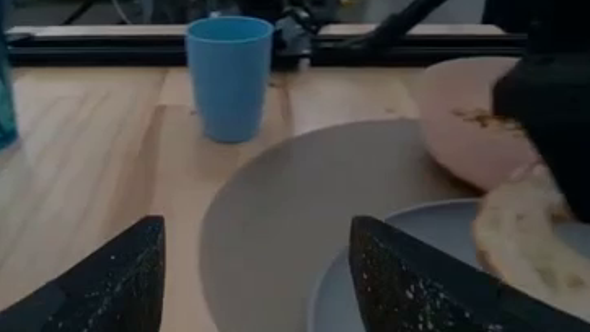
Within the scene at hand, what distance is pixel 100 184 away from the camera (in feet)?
1.379

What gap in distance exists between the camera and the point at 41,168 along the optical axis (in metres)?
0.439

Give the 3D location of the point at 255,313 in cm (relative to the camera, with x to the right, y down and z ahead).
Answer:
(-2.4, 8.7, 31.2)

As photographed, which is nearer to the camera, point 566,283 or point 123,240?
point 123,240

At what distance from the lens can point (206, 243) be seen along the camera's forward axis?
1.194 feet

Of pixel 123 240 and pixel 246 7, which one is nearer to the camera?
pixel 123 240

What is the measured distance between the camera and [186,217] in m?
0.389

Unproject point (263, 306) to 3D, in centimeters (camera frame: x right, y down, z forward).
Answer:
(-2.0, 8.4, 31.8)

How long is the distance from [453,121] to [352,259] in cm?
32.2

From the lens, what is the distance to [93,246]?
354 mm

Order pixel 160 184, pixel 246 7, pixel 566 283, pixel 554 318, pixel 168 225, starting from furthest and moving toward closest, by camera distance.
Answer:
pixel 246 7 → pixel 160 184 → pixel 168 225 → pixel 566 283 → pixel 554 318

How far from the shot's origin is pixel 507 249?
0.293m

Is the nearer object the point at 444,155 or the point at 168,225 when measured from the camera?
the point at 168,225

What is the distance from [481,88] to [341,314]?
0.976 feet

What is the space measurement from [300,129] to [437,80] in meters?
0.131

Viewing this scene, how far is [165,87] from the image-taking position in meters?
0.599

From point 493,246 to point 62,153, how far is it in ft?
1.187

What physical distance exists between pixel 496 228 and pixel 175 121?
0.328 metres

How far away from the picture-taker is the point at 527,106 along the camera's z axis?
234 mm

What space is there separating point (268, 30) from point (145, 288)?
1.351ft

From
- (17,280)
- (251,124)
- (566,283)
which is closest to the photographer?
(566,283)

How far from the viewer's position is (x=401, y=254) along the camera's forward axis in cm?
8.9

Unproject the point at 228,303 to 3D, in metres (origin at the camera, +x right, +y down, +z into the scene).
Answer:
(-0.040, 0.083, 0.317)
